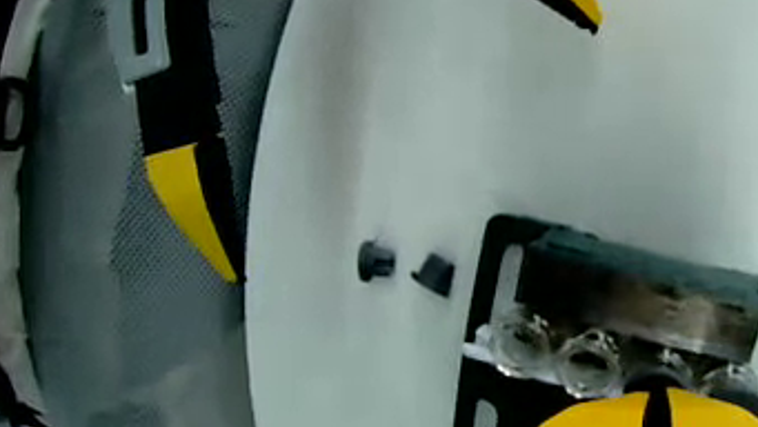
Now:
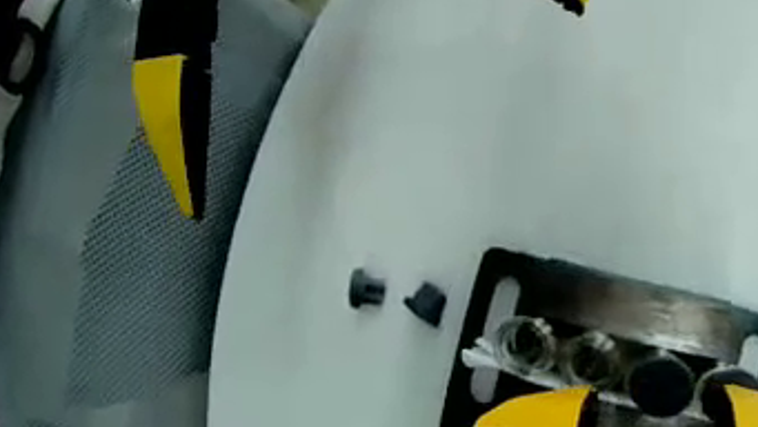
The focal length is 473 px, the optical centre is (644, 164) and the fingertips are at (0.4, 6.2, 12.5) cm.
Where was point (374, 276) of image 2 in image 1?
[383, 248]
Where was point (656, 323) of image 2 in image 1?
[662, 320]
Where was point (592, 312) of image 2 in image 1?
[595, 307]
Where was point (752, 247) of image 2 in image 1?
out of view
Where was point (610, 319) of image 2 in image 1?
[613, 315]
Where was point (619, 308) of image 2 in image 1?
[623, 302]
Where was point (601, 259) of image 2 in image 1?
[612, 227]
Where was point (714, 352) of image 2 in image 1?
[722, 351]
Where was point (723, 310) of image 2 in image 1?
[735, 302]
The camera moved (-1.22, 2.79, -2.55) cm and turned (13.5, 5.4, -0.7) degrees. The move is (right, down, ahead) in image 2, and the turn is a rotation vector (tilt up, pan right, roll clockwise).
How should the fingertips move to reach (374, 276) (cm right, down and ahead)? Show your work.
In image 1: (383, 248)
Lens distortion: noticeable, but triangulation still works here
Without the rotation = (383, 248) rotated by (-13.5, -5.4, 0.7) degrees = (296, 376)
Parallax in y = 376 − 276 = 100 px
Pixels from centre = 376 − 164 = 212 px
Depth = (focal length × move down − pixels from centre × move ahead) / parallax = (473 × 2.79 − 212 × (-2.55)) / 100 = (1319.67 − (-540.6)) / 100 = 1860.27 / 100 = 18.6 cm
Right of the camera ≈ -12.3 cm
Down from the camera ≈ 5.1 cm
Offset = (right, down, depth) − fingertips = (-12.3, 5.1, 18.6) − (0.4, 6.2, 12.5) = (-12.7, -1.1, 6.1) cm
Between the fingers? no
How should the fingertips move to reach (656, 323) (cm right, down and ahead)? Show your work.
In image 1: (662, 320)
Lens distortion: small
Without the rotation = (662, 320) rotated by (-13.5, -5.4, 0.7) degrees = (614, 457)
Parallax in y = 457 − 323 = 134 px
Pixels from centre = 457 − 164 = 293 px
Depth = (focal length × move down − pixels from centre × move ahead) / parallax = (473 × 2.79 − 293 × (-2.55)) / 134 = (1319.67 − (-747.15)) / 134 = 2066.82 / 134 = 15.4 cm
Right of the camera ≈ 0.4 cm
Down from the camera ≈ 5.4 cm
Offset = (right, down, depth) − fingertips = (0.4, 5.4, 15.4) − (0.4, 6.2, 12.5) = (0.0, -0.8, 2.9) cm
Between the fingers? no
